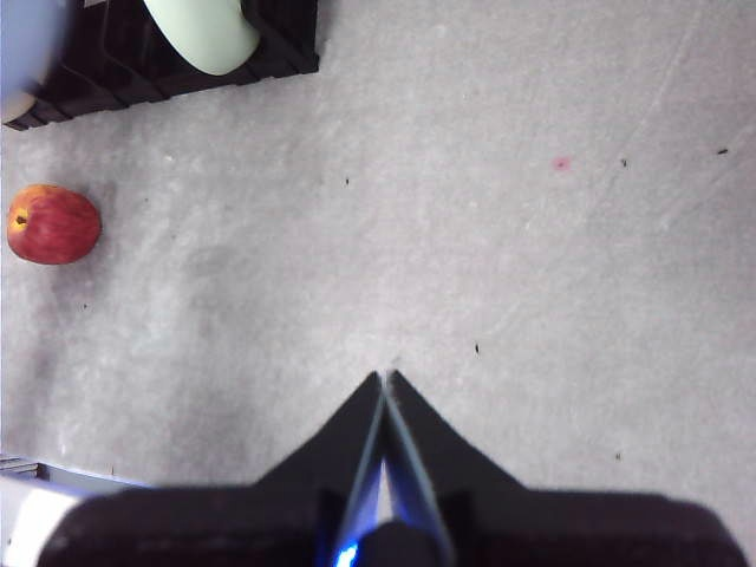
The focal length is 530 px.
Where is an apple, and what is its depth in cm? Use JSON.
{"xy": [53, 221], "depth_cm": 47.6}
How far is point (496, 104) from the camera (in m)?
0.374
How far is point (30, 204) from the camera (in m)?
0.474
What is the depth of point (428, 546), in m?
0.079
